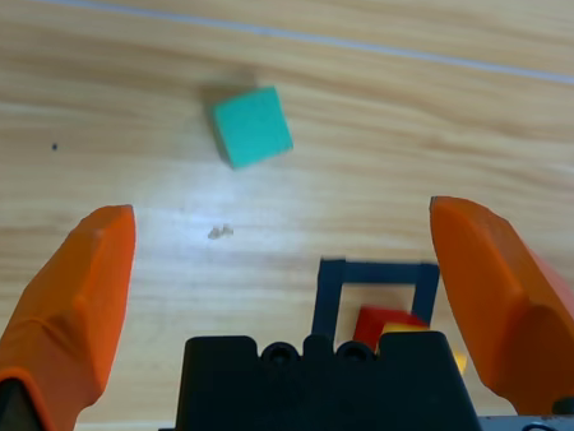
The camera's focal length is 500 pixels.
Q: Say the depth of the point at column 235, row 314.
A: 36.6 cm
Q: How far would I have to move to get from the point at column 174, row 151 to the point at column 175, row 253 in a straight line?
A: 7.0 cm
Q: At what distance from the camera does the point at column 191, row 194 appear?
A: 33.7 cm
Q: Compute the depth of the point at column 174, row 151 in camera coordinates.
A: 32.7 cm
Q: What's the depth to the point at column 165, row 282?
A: 34.5 cm
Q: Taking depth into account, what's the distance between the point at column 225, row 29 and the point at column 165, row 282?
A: 17.5 cm
